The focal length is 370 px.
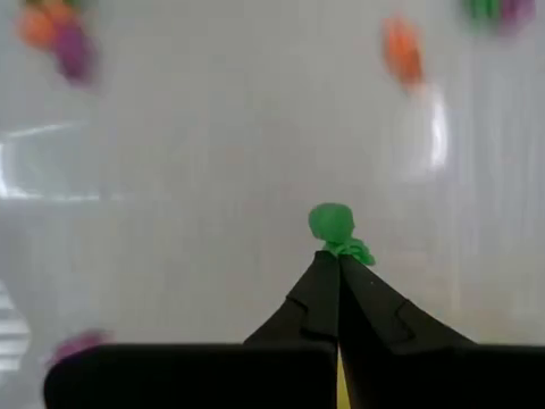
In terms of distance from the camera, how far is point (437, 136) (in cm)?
21.7

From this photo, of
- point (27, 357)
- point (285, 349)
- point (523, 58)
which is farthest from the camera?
point (27, 357)

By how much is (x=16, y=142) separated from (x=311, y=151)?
8.12 inches

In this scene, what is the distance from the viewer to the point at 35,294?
0.265 metres

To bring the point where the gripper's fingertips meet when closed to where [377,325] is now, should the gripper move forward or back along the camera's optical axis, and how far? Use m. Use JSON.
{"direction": "back", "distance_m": 0.044}

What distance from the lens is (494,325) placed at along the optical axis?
209 mm

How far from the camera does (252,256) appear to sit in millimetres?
237

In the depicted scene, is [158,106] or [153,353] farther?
[158,106]

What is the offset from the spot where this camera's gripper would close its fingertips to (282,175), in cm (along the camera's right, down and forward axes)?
(-1.2, -3.7, 12.7)

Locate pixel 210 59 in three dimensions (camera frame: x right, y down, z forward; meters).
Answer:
(-0.040, -0.094, 0.245)

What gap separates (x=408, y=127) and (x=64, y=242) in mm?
239

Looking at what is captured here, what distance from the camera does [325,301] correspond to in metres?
0.073

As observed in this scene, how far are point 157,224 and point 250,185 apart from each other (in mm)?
67

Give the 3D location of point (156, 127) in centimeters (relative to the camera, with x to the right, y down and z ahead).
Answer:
(-7.6, -5.1, 25.1)

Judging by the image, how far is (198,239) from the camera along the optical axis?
0.800ft

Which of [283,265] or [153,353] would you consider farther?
[283,265]

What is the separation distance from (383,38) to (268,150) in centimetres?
9.9

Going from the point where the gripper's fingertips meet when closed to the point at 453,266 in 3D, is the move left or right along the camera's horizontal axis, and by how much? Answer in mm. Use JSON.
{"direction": "right", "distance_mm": 90}

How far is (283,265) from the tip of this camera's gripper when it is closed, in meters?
0.127

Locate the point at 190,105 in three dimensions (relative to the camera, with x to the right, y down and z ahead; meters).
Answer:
(-0.053, -0.065, 0.247)

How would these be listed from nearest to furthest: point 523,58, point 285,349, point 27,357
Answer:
point 285,349
point 523,58
point 27,357

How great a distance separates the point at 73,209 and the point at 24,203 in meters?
0.037

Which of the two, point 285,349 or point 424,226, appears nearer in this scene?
point 285,349

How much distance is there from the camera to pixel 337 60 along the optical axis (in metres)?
0.229

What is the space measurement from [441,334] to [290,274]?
0.574 feet

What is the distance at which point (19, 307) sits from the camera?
267mm

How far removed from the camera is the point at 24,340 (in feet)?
0.872
